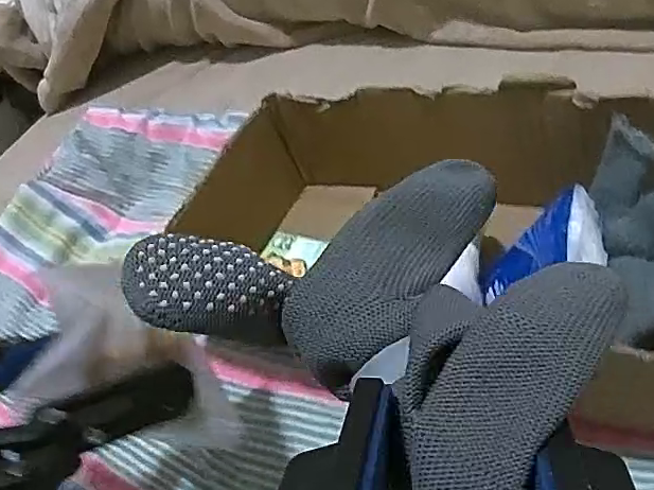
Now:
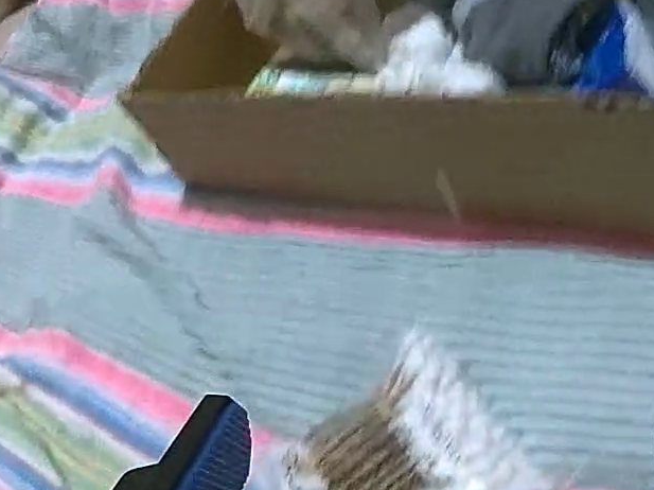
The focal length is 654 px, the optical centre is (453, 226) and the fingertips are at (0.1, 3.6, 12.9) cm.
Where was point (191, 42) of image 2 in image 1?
[220, 189]
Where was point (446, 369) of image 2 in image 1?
out of view
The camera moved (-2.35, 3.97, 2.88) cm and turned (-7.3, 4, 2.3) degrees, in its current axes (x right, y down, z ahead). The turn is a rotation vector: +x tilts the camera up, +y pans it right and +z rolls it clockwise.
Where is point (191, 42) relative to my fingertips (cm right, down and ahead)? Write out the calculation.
Same point in image 1: (220, 189)
Lens distortion: too large to triangulate
Estimated depth ~ 28.3 cm
Right of the camera ~ -12.4 cm
Down from the camera ~ -8.7 cm
From the fingertips = (right, down, depth) - fingertips = (-12.4, -8.7, 28.3) - (0.1, 3.6, 12.9) = (-12.5, -12.3, 15.4) cm
Would the fingertips close on that exact spot? no
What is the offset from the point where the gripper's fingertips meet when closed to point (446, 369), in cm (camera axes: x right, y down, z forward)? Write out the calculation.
Same point in image 1: out of view, so can't triangulate
Estimated depth ~ 18.0 cm
Right of the camera = (x - centre x) * depth / focal length = (446 - 453) * 18.0 / 654 = -0.2 cm
Down from the camera = (y - centre y) * depth / focal length = (369 - 226) * 18.0 / 654 = 3.9 cm
From the fingertips = (right, down, depth) - fingertips = (-0.2, 3.9, 18.0) - (0.1, 3.6, 12.9) = (-0.3, 0.3, 5.1) cm
Would the fingertips close on that exact spot? no
